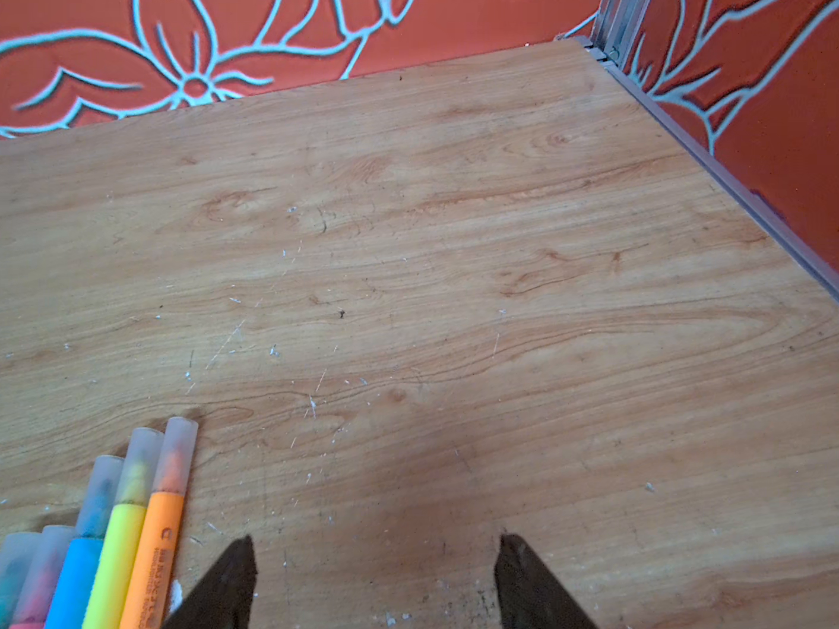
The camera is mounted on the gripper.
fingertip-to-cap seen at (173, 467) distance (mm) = 143
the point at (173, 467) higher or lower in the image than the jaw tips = higher
